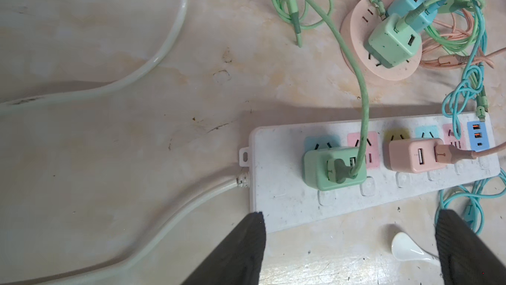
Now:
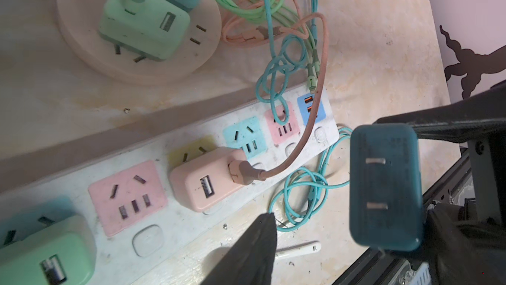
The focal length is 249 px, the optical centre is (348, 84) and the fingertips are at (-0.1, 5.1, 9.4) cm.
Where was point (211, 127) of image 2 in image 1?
[408, 123]
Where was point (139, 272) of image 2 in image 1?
[360, 205]
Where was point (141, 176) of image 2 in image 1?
[369, 140]
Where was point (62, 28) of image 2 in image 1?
[346, 40]
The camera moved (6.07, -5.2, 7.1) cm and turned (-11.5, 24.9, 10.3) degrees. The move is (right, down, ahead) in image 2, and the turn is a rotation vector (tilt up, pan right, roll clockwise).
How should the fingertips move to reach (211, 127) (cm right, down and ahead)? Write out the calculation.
Same point in image 1: (408, 123)
Lens distortion: small
With the camera's turn undone = (408, 123) rotated by (11.5, -24.9, -10.3) degrees = (300, 71)
Parallax in x = 300 - 211 = 89 px
Pixels from centre = 300 - 348 = -48 px
Depth = (focal length * move right - pixels from centre * move ahead) / parallax = (249 * 6.07 - (-48) * 7.1) / 89 = (1511.43 - (-340.8)) / 89 = 1852.23 / 89 = 20.8 cm
Right of the camera: about -11.5 cm
Down from the camera: about 3.4 cm
Offset = (right, down, depth) - fingertips = (-11.5, 3.4, 20.8) - (-0.1, 5.1, 9.4) = (-11.4, -1.7, 11.4) cm
Is that point where the fingertips would close? no
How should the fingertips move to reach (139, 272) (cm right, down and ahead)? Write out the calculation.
Same point in image 1: (360, 205)
Lens distortion: small
With the camera's turn undone = (360, 205) rotated by (11.5, -24.9, -10.3) degrees = (268, 158)
Parallax in x = 268 - 139 = 129 px
Pixels from centre = 268 - 348 = -80 px
Depth = (focal length * move right - pixels from centre * move ahead) / parallax = (249 * 6.07 - (-80) * 7.1) / 129 = (1511.43 - (-568)) / 129 = 2079.43 / 129 = 16.1 cm
Right of the camera: about -13.5 cm
Down from the camera: about 11.4 cm
Offset = (right, down, depth) - fingertips = (-13.5, 11.4, 16.1) - (-0.1, 5.1, 9.4) = (-13.4, 6.3, 6.7) cm
Is that point where the fingertips would close? no
